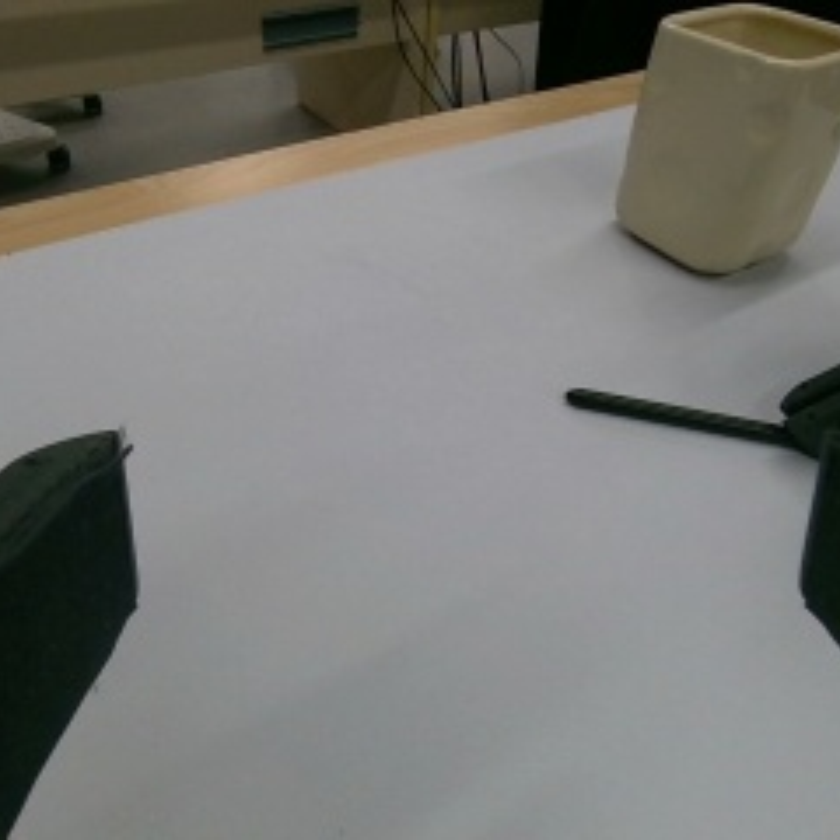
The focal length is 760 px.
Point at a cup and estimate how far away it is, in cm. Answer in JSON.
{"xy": [757, 68], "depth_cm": 32.0}
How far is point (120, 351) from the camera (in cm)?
32.8
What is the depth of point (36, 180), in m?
1.76
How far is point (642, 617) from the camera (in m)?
0.24
